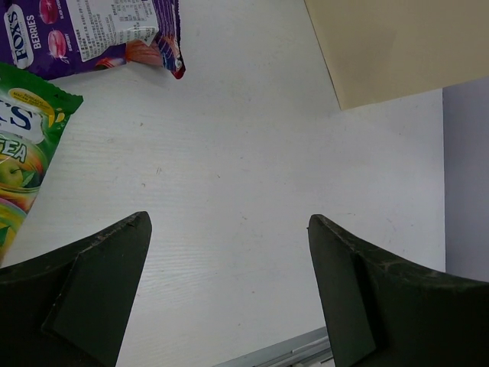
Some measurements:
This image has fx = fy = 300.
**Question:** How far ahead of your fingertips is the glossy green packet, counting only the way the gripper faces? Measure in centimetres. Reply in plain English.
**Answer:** I'd say 10.1 cm.

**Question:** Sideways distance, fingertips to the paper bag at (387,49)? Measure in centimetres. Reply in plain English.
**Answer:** 18.2 cm right, approximately.

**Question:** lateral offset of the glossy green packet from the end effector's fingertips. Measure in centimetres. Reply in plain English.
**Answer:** 14.6 cm left or so.

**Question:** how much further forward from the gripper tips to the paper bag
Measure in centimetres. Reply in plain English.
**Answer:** 27.2 cm from the fingertips.

